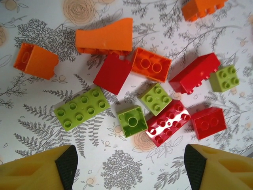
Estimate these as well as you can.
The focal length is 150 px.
The red brick at (168, 122), left of the hand or right of it?
(a) right
(b) left
Answer:
(a)
How far are the fingers' ends from the small green lego at (132, 121)?
(a) 105 mm
(b) 68 mm
Answer:
(a)
After a 200 mm push forward along its pointing axis, is the end effector still shy of the red brick at (168, 122)?
(a) Yes
(b) No
Answer:
(b)
